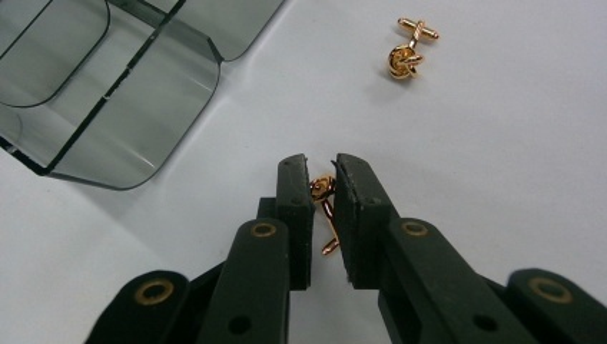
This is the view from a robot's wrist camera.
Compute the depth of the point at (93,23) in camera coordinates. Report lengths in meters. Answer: Roughly 0.140 meters.
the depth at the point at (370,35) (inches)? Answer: The depth is 5.2 inches.
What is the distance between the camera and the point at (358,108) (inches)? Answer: Maybe 4.9 inches.
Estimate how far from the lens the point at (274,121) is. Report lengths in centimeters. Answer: It's roughly 12.6 centimeters from the lens.
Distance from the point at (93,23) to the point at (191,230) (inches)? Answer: That's roughly 4.2 inches.
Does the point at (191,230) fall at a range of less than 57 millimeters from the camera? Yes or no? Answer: No
